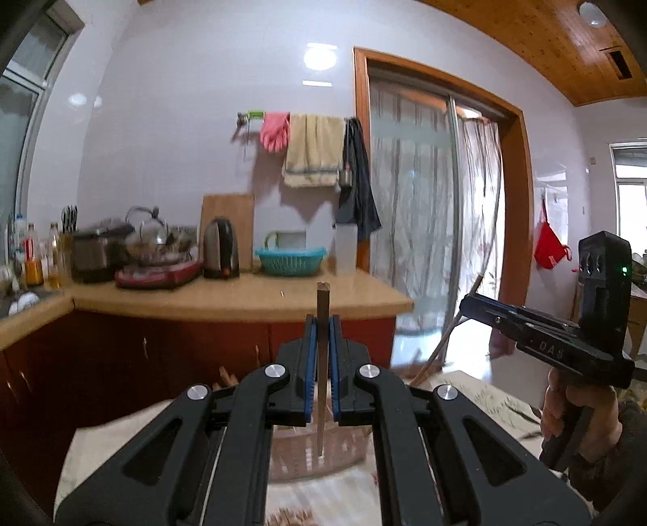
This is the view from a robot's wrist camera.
### Can you tell how much farther the camera is from the spot at (466, 363) than from the spot at (269, 273), in mm? Number only.
569

### Work out whether the spot at (512, 149) or the spot at (259, 205) is the more distant one.
spot at (512, 149)

### Need depth of the spot at (381, 141) from the camera. [mm] Number only.
1425

### Need depth of the spot at (272, 254) from the camera. [mm] Number only.
922

